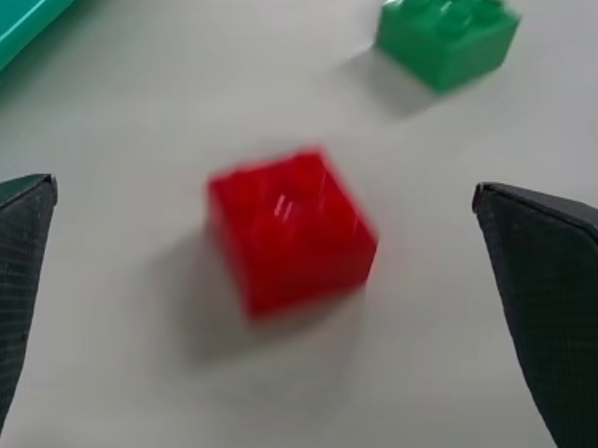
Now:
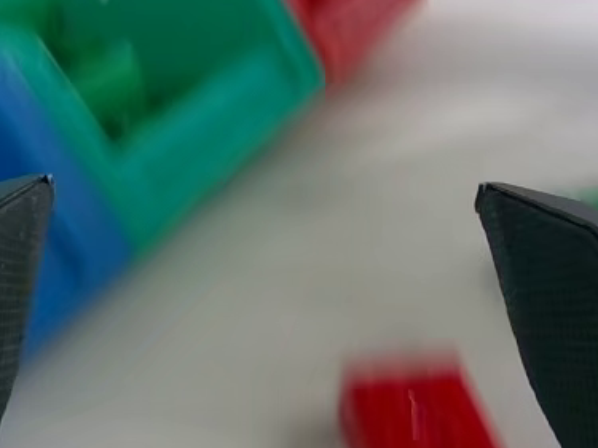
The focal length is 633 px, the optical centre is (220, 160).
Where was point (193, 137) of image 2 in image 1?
out of view
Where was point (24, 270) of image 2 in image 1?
on the gripper
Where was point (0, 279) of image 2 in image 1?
on the gripper
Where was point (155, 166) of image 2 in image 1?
out of view
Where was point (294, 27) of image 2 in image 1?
out of view
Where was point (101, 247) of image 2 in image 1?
out of view
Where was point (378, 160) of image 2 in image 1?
out of view
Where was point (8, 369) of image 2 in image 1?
on the gripper
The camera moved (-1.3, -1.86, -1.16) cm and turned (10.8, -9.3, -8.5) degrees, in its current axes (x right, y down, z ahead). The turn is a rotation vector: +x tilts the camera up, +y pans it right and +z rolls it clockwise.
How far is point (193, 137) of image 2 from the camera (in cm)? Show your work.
In image 1: out of view, so can't triangulate
Depth by eye: about 21.4 cm
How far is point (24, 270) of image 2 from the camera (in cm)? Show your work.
In image 1: it moves with the camera, so can't triangulate
Depth by eye: about 8.9 cm
